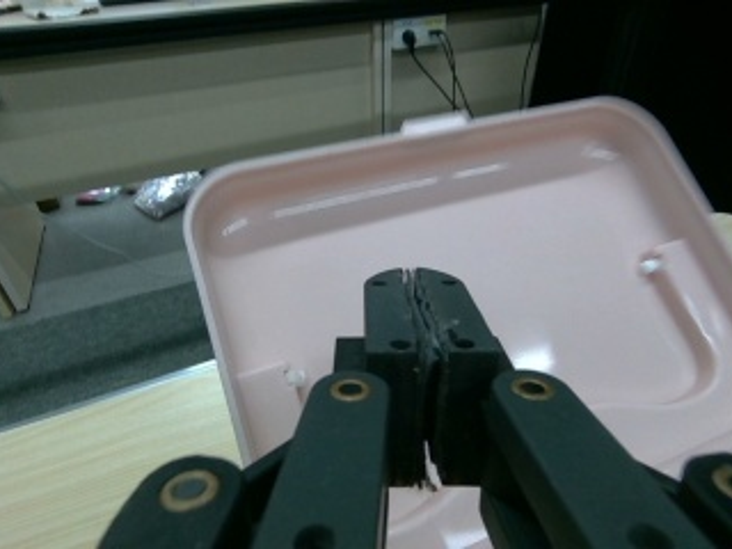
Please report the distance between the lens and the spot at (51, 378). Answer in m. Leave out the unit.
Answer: 1.24
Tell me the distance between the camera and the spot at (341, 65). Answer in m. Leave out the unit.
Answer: 1.40
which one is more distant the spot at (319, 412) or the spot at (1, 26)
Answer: spot at (1, 26)
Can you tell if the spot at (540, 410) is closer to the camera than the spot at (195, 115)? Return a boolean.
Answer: True
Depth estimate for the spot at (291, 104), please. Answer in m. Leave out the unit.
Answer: 1.41
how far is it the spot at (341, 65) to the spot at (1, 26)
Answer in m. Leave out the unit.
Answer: 0.85
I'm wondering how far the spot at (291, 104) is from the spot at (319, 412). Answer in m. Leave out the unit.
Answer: 1.45
